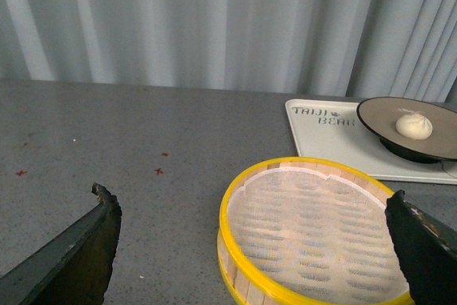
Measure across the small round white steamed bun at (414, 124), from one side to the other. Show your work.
True size ≈ 4.8 cm
Edges: (410, 138), (418, 113)
Size in the image = √((418 - 410)² + (138 - 113)²) = 26 px
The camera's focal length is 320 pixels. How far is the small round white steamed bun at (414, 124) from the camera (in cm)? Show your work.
Distance = focal length · true size / size in the image = 320 · 4.8 / 26 = 59.1 cm
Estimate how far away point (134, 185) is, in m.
0.473
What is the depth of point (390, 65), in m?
0.723
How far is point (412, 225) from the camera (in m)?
0.086
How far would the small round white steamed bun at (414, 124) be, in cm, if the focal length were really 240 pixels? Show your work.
Distance = focal length · true size / size in the image = 240 · 4.8 / 26 = 44.3 cm
